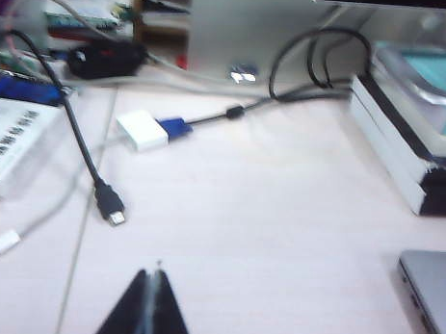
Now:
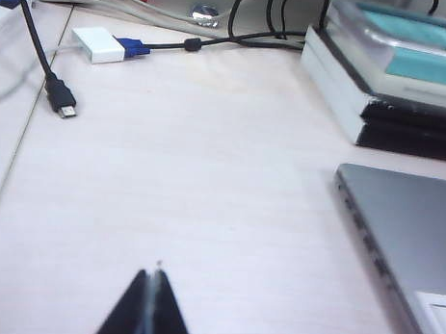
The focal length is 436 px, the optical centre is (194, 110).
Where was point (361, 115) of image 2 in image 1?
[421, 185]
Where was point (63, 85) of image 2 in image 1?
[110, 190]
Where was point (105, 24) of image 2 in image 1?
[147, 103]
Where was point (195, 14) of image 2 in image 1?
[233, 75]
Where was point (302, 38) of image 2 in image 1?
[349, 85]
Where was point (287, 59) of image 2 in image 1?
[334, 110]
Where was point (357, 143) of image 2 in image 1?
[419, 214]
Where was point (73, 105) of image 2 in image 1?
[122, 210]
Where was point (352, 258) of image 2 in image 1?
out of view
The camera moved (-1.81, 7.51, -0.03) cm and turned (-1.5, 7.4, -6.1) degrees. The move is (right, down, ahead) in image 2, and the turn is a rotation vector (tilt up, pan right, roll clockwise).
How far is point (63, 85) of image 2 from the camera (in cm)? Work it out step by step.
In image 1: (110, 190)
Lens distortion: small
With the camera's turn undone = (110, 190) rotated by (1.5, -7.4, 6.1) degrees = (43, 168)
Disparity in y = 168 - 85 = 83 px
Pixels from centre = 168 - 110 = 58 px
Depth = (focal length × move down - pixels from centre × move ahead) / disparity = (436 × 7.51 - 58 × (-0.03)) / 83 = (3274.36 - (-1.74)) / 83 = 3276.1 / 83 = 39.5 cm
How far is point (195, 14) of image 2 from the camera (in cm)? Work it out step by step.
In image 1: (233, 75)
Lens distortion: small
With the camera's turn undone = (233, 75) rotated by (1.5, -7.4, 6.1) degrees = (181, 65)
Disparity in y = 65 - 14 = 51 px
Pixels from centre = 65 - 110 = -45 px
Depth = (focal length × move down - pixels from centre × move ahead) / disparity = (436 × 7.51 - (-45) × (-0.03)) / 51 = (3274.36 - 1.35) / 51 = 3273.01 / 51 = 64.2 cm
